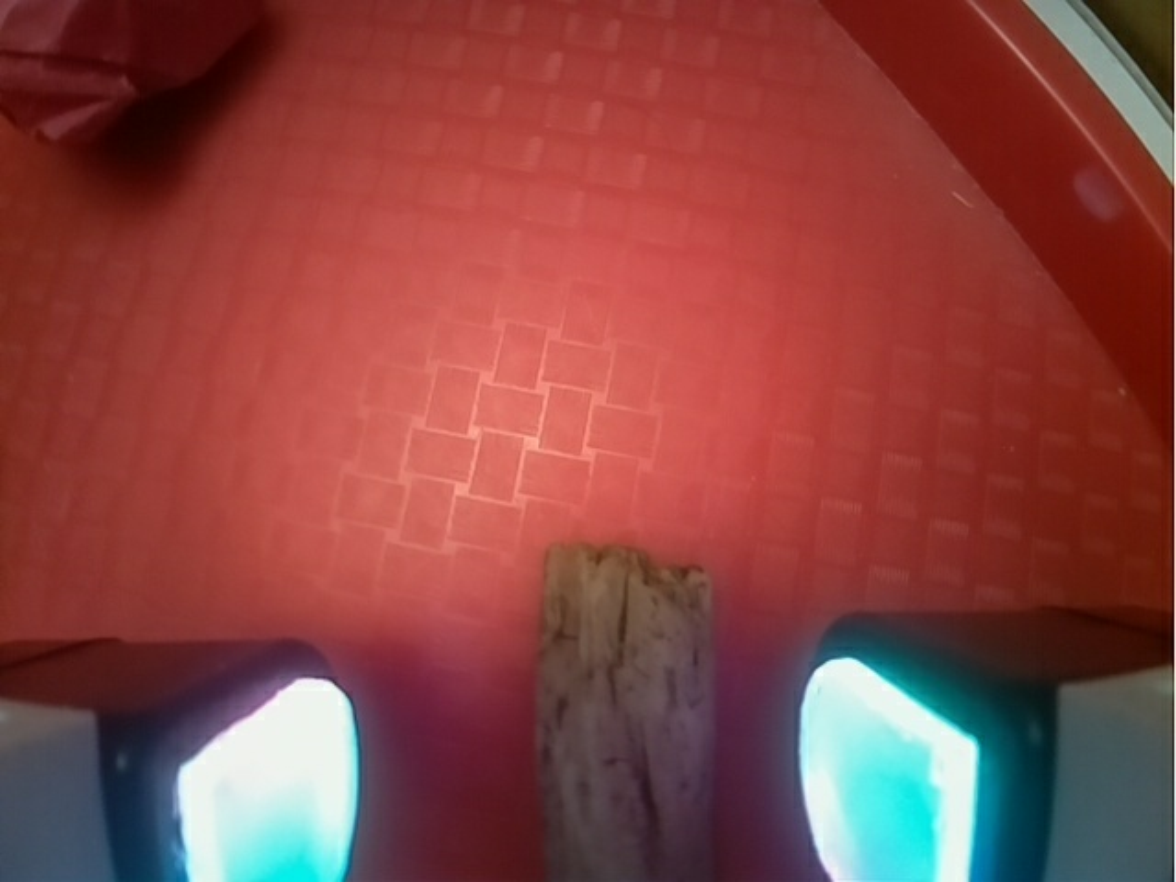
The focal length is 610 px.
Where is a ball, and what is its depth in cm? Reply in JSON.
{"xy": [111, 63], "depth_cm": 7.6}
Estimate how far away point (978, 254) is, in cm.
9.6
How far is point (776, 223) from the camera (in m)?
0.096
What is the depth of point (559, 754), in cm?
7.6
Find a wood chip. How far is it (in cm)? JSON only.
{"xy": [623, 706], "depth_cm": 7.6}
